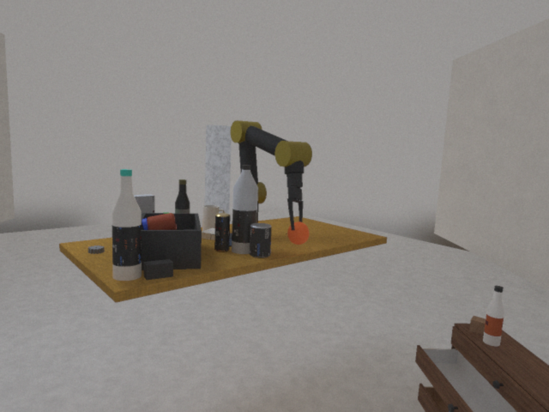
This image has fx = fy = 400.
How much distance separates the camera from the point at 196,362?
A. 0.7 m
B. 2.2 m
C. 1.2 m

B. 2.2 m

the bottle at 244,210 further than 0.7 m from cam
A. Yes
B. No

A. Yes

Straight-line distance, the bottle at 244,210 to the jar at 159,222?
A. 0.1 m
B. 0.3 m

B. 0.3 m

How far does the point at 239,181 lie from the point of view of this shot?
A. 1.4 m
B. 2.3 m

A. 1.4 m

Pick the nearer of the point at 343,339 and the jar at 159,222.
A. the jar at 159,222
B. the point at 343,339

A. the jar at 159,222

At what distance from the camera does the can at 260,240 appear?
A. 5.0 m
B. 2.1 m
C. 1.3 m
D. 3.2 m

C. 1.3 m

Need depth of the point at 242,136 from the camera.
A. 2.7 m
B. 1.6 m

B. 1.6 m

At what distance from the camera does the point at 196,223 appear?
A. 1.3 m
B. 0.4 m
C. 2.4 m
D. 0.7 m

A. 1.3 m

